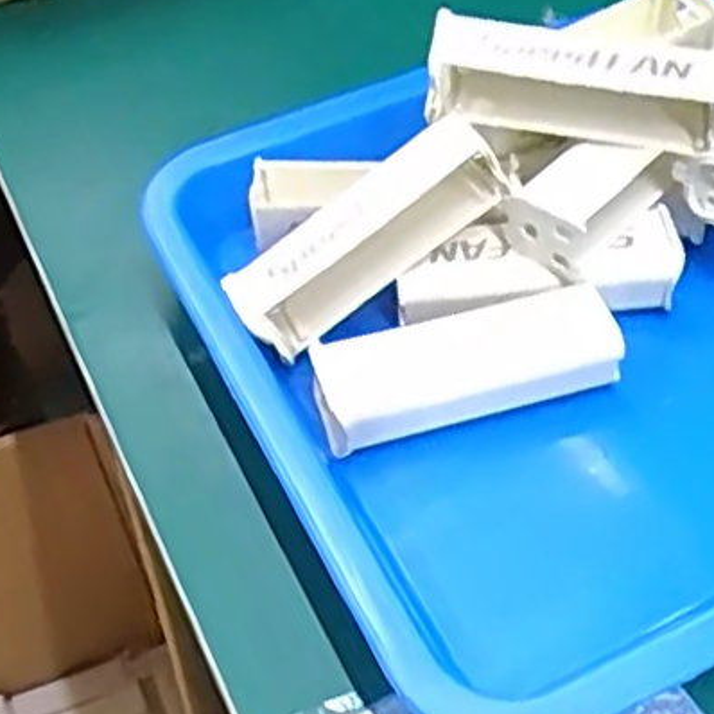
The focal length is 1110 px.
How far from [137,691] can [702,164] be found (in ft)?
2.604

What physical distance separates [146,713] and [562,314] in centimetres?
74.8

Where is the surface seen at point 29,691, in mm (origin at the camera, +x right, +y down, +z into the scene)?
(-300, 307, 1020)

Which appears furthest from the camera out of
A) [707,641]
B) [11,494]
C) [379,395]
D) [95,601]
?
[95,601]

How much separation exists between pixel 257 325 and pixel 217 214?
7.7 cm

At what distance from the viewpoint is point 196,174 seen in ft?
1.389

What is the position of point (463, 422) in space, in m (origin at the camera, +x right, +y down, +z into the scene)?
(0.036, 0.022, 0.369)

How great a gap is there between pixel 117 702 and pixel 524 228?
769mm

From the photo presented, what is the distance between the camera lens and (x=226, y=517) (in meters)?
0.878

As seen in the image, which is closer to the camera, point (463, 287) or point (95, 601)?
point (463, 287)

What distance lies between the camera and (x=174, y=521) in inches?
35.43

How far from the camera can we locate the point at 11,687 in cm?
102.6

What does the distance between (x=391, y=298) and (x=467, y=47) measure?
0.089 metres

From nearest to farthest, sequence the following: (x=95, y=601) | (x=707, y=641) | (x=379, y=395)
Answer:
1. (x=707, y=641)
2. (x=379, y=395)
3. (x=95, y=601)

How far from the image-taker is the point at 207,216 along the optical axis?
430mm

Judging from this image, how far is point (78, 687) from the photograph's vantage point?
1.023 meters

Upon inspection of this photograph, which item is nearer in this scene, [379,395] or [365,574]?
[365,574]

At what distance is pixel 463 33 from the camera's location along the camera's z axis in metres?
0.377

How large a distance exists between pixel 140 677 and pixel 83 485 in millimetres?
236

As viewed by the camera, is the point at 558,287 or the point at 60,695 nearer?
the point at 558,287

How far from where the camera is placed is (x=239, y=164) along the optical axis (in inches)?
16.84

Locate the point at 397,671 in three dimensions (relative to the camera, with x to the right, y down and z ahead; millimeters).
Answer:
(11, 83, 292)

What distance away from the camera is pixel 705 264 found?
0.416 metres
